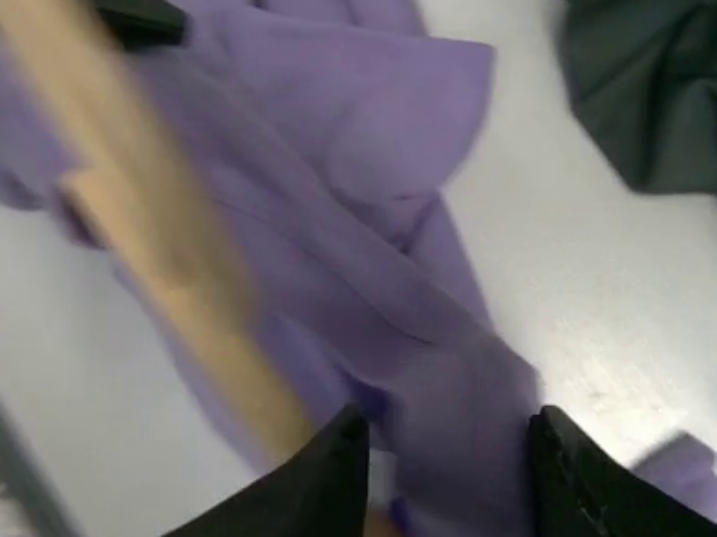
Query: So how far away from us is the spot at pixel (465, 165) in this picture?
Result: About 13.9 inches from the camera.
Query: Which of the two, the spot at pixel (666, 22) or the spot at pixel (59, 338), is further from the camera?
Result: Looks like the spot at pixel (59, 338).
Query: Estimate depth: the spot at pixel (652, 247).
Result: Roughly 13.0 inches.
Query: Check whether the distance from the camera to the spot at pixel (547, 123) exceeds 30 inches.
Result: no
